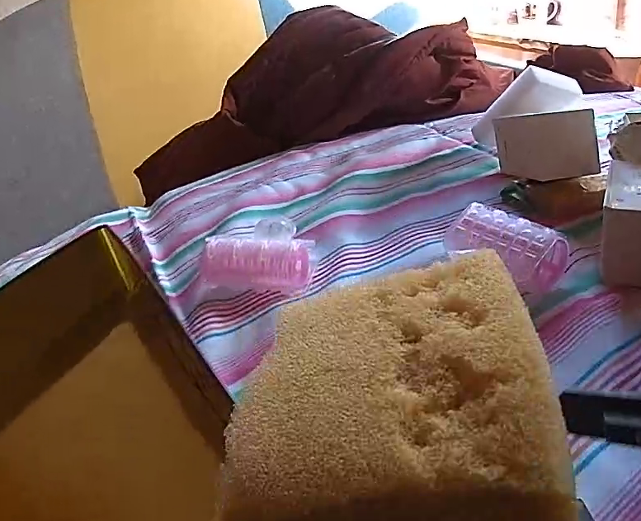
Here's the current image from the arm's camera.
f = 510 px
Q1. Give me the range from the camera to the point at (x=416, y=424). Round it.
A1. Measured from the camera, the point at (x=416, y=424) is 8 cm away.

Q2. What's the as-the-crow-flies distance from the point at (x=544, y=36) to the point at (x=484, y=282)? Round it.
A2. Straight-line distance, the point at (x=544, y=36) to the point at (x=484, y=282): 125 cm.

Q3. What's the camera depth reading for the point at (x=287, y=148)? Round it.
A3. Along the camera's viewing axis, the point at (x=287, y=148) is 59 cm out.

